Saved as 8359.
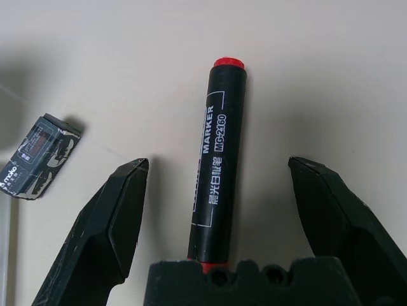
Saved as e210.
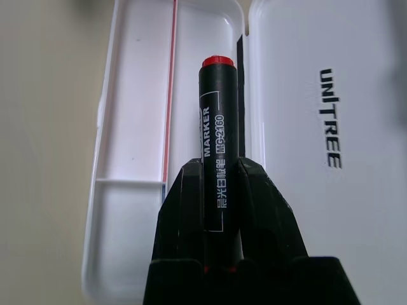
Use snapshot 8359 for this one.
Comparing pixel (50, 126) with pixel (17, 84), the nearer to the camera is pixel (50, 126).
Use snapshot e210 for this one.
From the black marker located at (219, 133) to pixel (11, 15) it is 6 inches.
